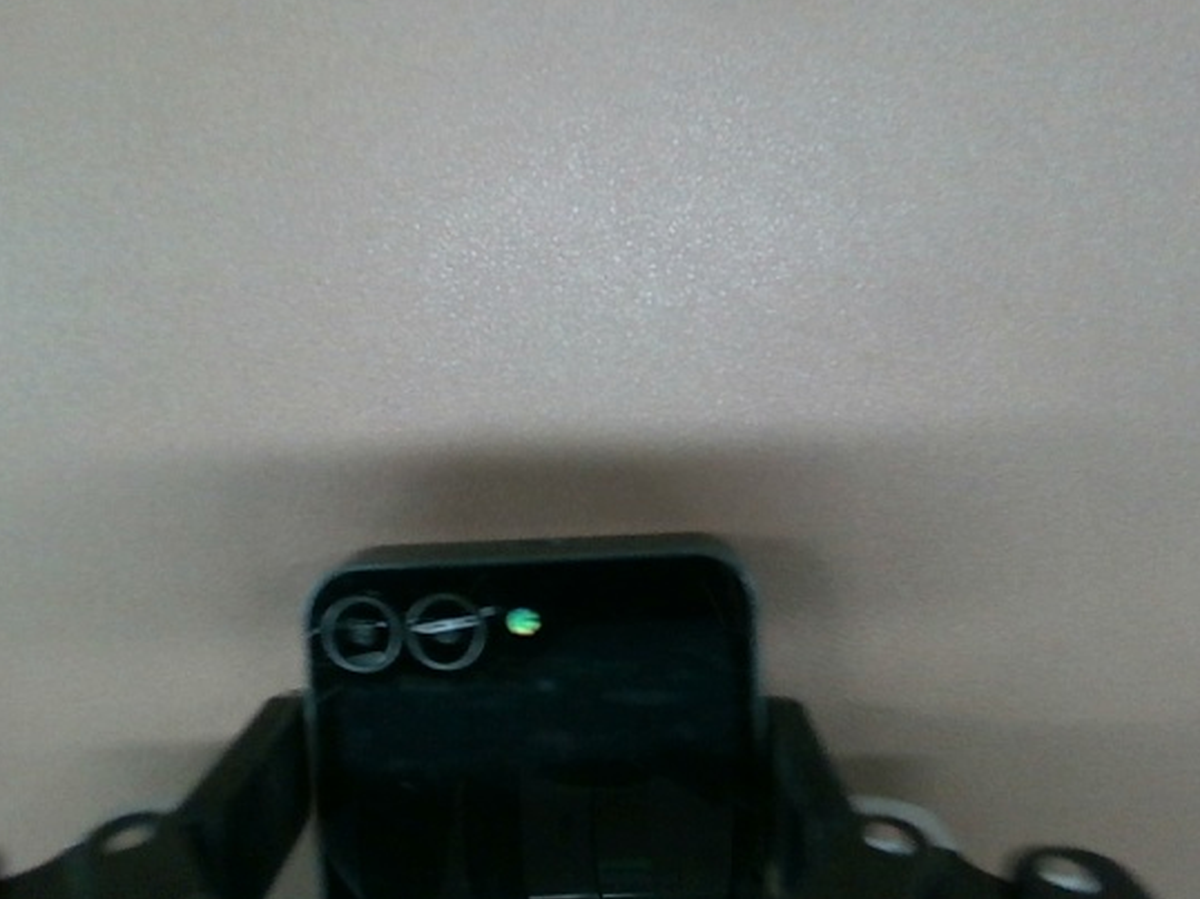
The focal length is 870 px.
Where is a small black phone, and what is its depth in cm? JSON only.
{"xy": [538, 721], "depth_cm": 13.2}
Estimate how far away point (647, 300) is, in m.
0.15
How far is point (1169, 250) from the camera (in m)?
0.14
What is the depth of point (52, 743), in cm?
15.3
